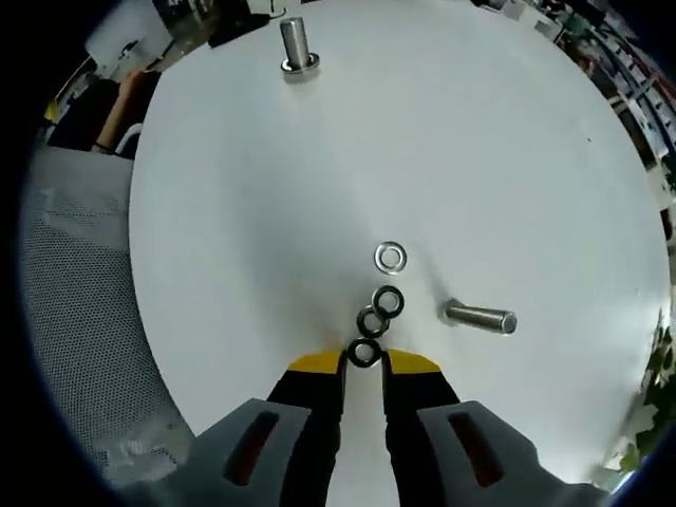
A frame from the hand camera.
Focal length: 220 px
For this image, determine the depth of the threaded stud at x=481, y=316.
Estimated at 0.082 meters.

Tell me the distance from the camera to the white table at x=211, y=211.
0.136 meters, roughly.

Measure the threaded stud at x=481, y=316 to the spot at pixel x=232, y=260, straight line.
My estimate is 0.143 meters.

